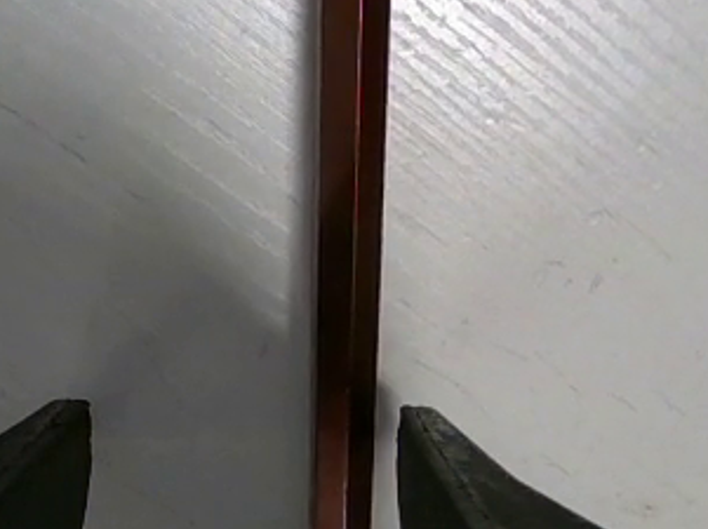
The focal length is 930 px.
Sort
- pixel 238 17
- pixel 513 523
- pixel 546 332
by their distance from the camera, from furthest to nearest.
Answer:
pixel 546 332 > pixel 238 17 > pixel 513 523

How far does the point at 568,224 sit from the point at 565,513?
0.069 m

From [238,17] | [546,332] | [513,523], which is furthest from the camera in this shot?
[546,332]

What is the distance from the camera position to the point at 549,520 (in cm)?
9.5

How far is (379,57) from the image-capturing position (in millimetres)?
137

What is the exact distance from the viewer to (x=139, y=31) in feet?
0.437

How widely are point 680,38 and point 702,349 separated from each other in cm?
5.4

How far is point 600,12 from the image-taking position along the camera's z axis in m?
0.147

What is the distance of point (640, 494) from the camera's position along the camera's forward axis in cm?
17.5

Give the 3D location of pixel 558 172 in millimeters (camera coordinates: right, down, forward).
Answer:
(33, -15, 153)

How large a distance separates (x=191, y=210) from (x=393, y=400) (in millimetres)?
48

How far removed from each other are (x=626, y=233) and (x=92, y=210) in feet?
0.287

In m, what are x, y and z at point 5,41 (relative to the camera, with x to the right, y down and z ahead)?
(-0.050, -0.032, 0.129)

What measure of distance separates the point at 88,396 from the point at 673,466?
10.7cm

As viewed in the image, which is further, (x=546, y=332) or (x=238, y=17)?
(x=546, y=332)

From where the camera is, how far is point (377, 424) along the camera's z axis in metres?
0.159

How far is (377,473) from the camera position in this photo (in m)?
0.162

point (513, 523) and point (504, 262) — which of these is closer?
point (513, 523)

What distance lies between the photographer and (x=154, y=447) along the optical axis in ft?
0.497

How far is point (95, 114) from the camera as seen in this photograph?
135 mm

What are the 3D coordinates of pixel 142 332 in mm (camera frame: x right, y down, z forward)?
(-34, 11, 146)

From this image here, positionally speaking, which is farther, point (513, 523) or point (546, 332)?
point (546, 332)
